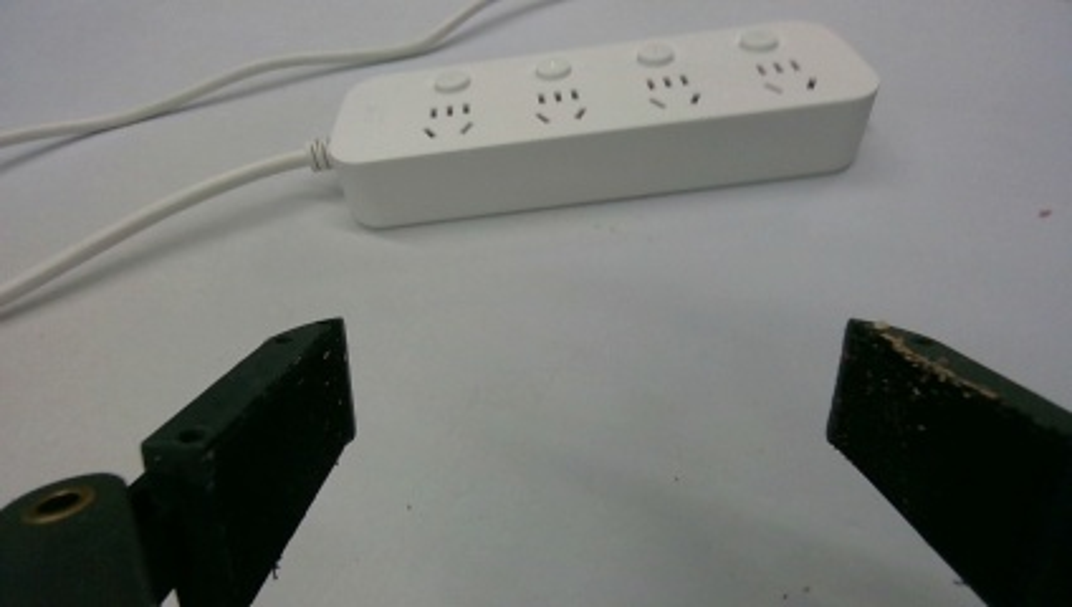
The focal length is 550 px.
Query: What's your best estimate of how long the strip is (millimeters)?
Result: Around 196 mm long.
